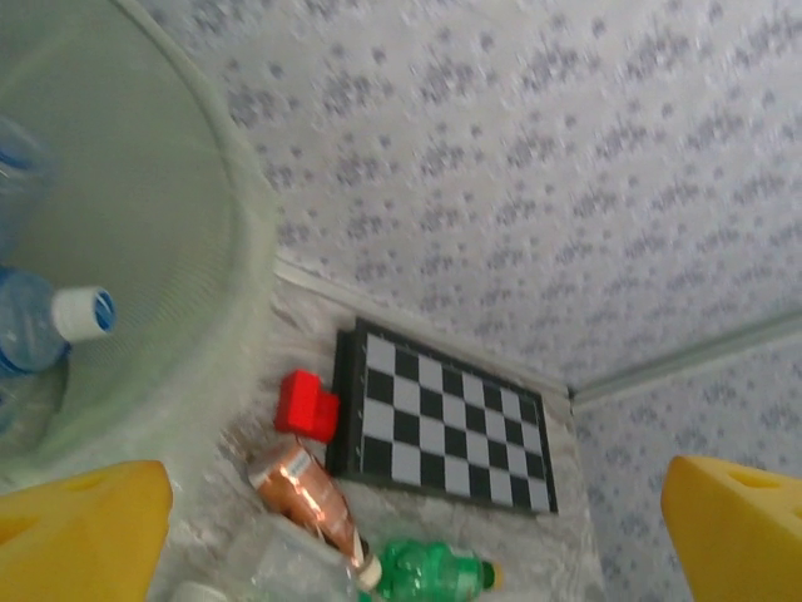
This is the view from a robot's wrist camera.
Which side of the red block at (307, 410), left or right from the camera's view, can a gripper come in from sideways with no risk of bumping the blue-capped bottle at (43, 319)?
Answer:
Right
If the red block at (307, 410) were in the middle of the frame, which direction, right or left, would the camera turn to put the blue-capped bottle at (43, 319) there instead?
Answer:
Left
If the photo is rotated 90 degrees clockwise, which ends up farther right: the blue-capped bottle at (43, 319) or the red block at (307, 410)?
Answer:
The blue-capped bottle
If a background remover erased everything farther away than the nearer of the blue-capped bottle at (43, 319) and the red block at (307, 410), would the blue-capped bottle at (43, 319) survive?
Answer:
Yes
